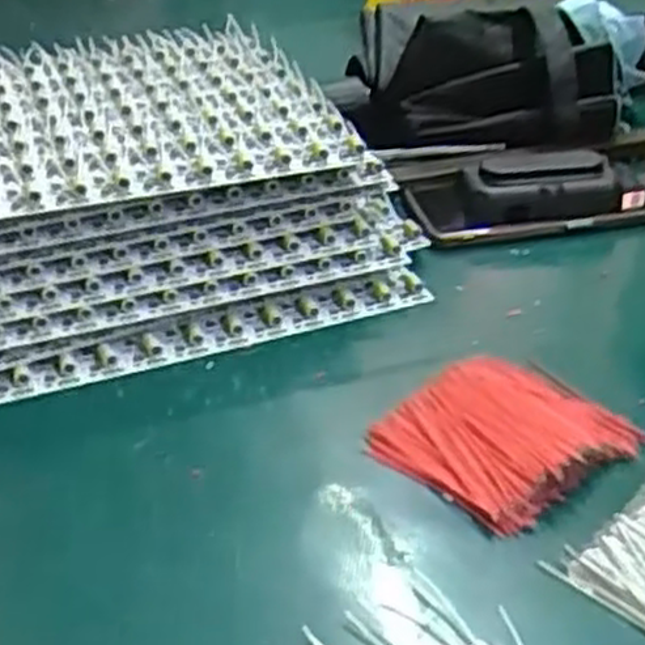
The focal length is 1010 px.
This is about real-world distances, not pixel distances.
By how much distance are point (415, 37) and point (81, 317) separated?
332 millimetres

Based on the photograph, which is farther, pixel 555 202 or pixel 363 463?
pixel 555 202

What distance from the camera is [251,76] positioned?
2.197 ft

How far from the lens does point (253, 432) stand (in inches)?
19.57

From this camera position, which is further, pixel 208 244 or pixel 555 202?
pixel 555 202

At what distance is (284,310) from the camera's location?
566 millimetres

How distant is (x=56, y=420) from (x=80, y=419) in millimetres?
11

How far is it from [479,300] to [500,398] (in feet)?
0.381

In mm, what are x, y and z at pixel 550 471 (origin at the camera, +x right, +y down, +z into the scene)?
(99, 65, 436)

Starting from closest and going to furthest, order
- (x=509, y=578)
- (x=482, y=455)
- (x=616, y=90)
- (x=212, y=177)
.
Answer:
(x=509, y=578) → (x=482, y=455) → (x=212, y=177) → (x=616, y=90)

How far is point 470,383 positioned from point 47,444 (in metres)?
0.203

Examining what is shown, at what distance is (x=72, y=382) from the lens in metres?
0.525

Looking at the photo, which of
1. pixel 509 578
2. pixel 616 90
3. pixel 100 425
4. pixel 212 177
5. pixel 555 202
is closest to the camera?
pixel 509 578

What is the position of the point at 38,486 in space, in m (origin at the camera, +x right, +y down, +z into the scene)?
(-0.130, 0.075, 0.476)

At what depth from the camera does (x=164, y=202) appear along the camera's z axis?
548 millimetres

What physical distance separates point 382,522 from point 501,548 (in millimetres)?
54

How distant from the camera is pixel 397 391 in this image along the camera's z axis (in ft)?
1.699

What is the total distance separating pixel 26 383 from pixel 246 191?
0.506 feet

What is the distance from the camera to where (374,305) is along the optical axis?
57.7 centimetres

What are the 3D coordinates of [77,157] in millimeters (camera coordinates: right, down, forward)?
(-138, -93, 576)

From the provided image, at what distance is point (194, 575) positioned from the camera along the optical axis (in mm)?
448

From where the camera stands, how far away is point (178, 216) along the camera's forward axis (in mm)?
555

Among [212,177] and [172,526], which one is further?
[212,177]
